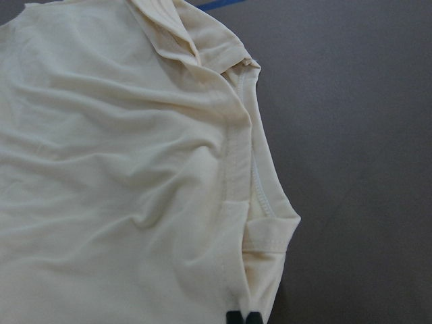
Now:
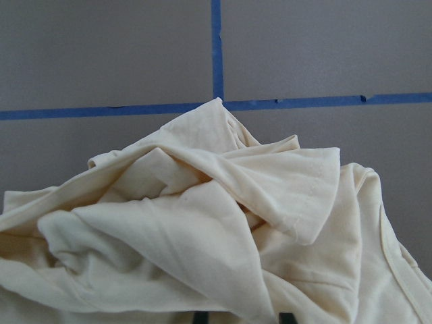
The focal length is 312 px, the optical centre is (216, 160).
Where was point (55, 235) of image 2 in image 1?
out of view
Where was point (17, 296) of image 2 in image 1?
out of view
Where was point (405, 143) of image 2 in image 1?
[277, 23]
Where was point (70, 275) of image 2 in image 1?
out of view
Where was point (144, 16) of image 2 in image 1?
out of view
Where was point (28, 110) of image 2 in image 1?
out of view
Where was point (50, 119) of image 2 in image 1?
out of view
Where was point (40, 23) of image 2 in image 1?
out of view
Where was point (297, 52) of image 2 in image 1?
out of view
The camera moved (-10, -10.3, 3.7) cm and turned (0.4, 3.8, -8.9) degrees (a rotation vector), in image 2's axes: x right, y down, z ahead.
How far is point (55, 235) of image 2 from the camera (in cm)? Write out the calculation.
In image 1: out of view, so can't triangulate
Estimated depth ≈ 17.9 cm
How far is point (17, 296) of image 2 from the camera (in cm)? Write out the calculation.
In image 1: out of view, so can't triangulate
Estimated depth ≈ 18.8 cm
